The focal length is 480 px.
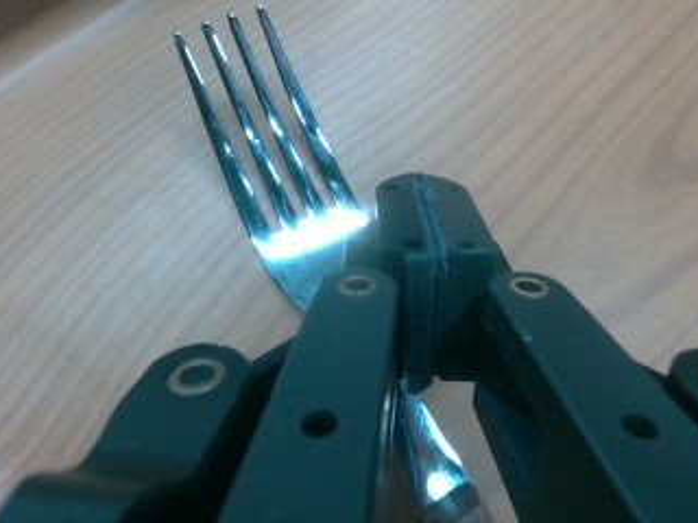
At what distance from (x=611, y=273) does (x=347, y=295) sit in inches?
3.01

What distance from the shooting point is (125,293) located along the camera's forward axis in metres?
0.098

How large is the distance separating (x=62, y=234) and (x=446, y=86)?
0.089 meters

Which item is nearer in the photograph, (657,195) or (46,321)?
(46,321)

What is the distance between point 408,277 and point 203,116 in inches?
2.28

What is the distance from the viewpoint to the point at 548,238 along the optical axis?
0.365 feet

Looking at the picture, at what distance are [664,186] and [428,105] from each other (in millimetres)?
66

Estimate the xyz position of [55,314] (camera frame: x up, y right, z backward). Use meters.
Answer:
(-0.010, -0.057, -0.096)

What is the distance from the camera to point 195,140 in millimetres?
103

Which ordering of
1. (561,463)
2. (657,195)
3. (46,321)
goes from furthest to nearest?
(657,195), (46,321), (561,463)

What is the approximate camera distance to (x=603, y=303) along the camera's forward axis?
11.2cm

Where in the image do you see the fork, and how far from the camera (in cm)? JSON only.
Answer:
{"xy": [275, 188], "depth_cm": 10.3}

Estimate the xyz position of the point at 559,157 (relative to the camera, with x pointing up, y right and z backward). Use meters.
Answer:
(0.026, 0.052, -0.113)

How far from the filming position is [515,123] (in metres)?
0.113

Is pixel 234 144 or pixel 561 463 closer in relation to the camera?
pixel 561 463

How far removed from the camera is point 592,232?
11.3 centimetres

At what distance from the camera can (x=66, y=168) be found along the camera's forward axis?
99 mm

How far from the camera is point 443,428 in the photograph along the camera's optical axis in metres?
0.101
